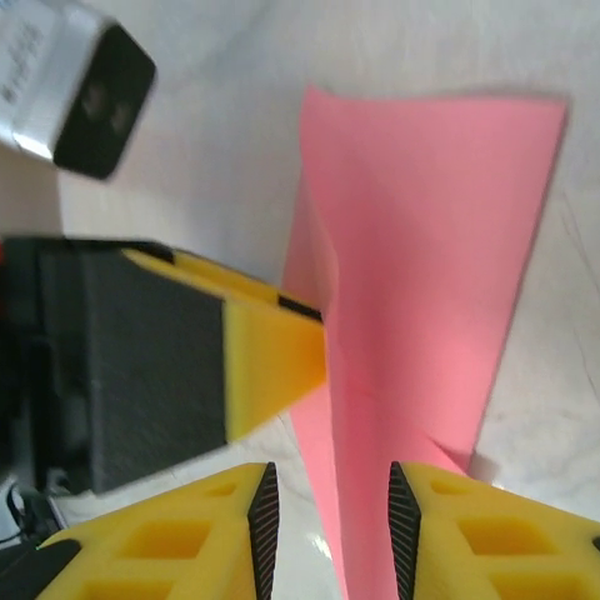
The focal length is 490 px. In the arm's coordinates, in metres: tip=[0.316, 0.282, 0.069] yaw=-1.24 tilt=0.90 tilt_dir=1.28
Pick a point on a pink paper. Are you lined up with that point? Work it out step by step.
Pink paper: at (421, 194)
Going straight down, the gripper lands at: (486, 431)
Offset right in the image ≈ -0.018 m
Offset up in the image ≈ 0.068 m
Image right, in the arm's axes = (cos(yaw), sin(yaw)) = (cos(-1.24), sin(-1.24)) = (0.325, -0.946)
Image up, in the arm's axes = (-sin(yaw), cos(yaw)) = (0.946, 0.325)
Move = offset right × image right + offset up × image up = -0.018 × (0.325, -0.946) + 0.068 × (0.946, 0.325) = (0.058, 0.039) m
Goal = tip + move = (0.316, 0.282) + (0.058, 0.039) = (0.374, 0.321) m
Distance to move = √(0.058² + 0.039²) = 0.070 m
Lined up (within 0.02 m)? 0.070 ≥ 0.02, so no
